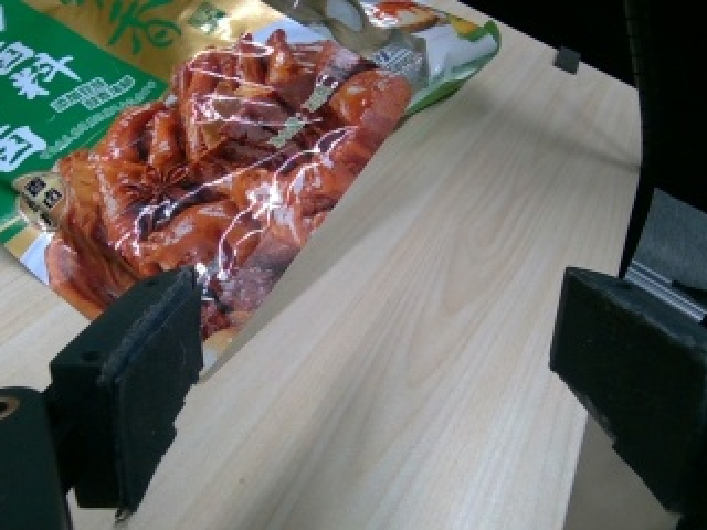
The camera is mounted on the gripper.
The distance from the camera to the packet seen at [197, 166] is 193 millimeters.
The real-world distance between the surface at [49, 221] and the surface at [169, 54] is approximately 95 millimeters.
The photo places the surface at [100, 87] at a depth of 209 millimeters.
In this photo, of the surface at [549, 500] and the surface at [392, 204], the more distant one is the surface at [392, 204].
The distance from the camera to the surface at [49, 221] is 177 millimeters.
